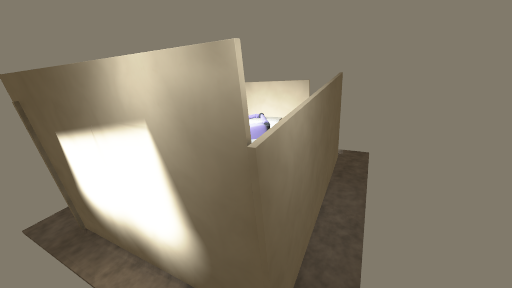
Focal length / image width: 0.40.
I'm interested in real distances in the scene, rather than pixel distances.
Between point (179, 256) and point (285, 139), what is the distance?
5.187 ft

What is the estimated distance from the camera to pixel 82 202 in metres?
2.758

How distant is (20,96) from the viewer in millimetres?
2333

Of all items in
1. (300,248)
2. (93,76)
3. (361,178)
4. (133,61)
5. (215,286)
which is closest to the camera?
(133,61)

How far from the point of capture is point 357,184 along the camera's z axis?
137.61 inches

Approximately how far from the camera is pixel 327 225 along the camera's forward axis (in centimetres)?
274.9

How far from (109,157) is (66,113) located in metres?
0.604

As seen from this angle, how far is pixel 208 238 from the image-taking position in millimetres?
1668

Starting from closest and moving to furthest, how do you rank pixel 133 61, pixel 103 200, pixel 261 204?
pixel 261 204 < pixel 133 61 < pixel 103 200

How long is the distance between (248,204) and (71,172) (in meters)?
2.473

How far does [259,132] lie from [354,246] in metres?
1.799

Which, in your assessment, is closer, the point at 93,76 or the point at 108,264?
the point at 93,76

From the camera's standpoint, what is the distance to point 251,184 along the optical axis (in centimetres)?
122.3

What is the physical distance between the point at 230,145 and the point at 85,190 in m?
2.398

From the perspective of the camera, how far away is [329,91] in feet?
9.035

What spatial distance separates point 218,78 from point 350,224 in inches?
101.67

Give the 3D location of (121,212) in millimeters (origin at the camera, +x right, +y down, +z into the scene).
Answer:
(-1454, 741, 2282)

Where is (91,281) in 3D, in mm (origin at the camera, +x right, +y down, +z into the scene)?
(-1820, 1521, 2335)

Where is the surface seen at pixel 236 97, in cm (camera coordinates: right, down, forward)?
(-9.6, -22.9, 104.1)

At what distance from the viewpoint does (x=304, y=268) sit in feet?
7.339

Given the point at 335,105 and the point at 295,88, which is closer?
the point at 335,105

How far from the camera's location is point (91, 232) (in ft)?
10.006

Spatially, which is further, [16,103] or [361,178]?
[361,178]
